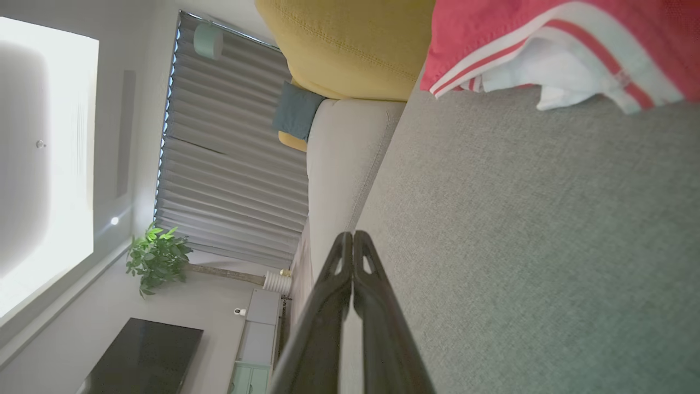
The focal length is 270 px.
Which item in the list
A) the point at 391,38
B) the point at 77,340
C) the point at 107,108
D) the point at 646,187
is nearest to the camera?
the point at 646,187

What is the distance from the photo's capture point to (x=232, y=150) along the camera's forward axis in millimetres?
3542

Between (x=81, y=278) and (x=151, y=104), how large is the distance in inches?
84.93

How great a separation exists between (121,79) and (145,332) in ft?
8.58

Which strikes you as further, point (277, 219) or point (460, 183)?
point (277, 219)

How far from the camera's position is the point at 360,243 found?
3.77 inches

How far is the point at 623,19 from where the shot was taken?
86 millimetres

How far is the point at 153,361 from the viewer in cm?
236.7

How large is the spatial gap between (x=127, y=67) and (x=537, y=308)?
394.2 cm

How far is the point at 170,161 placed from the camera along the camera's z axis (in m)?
3.49

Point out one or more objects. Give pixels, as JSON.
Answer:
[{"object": "garment", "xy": [547, 44]}]

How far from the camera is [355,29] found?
1.452 feet

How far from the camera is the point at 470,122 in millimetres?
213

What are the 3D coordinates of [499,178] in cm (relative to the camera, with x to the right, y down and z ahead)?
(9.5, -2.6, 17.0)

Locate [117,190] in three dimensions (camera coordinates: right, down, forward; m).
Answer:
(-2.891, -0.349, 3.263)

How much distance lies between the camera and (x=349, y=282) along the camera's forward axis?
0.263 feet

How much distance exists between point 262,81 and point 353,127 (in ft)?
10.07
